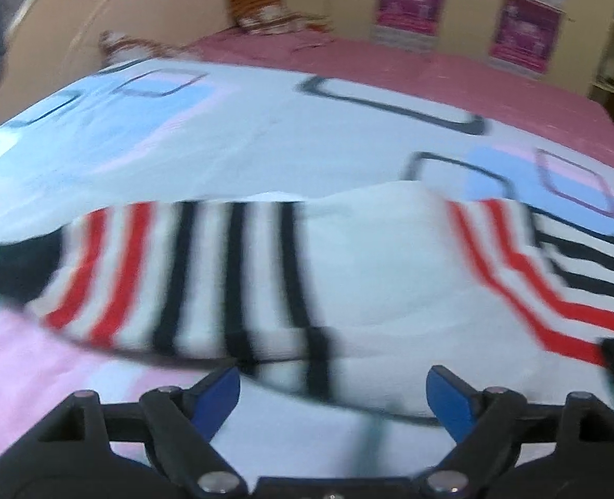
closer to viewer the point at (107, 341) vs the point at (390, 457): The point at (390, 457).
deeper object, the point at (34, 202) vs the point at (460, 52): The point at (460, 52).
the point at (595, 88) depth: 203 centimeters.
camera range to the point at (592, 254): 27 centimeters.
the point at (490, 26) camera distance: 189 centimeters.
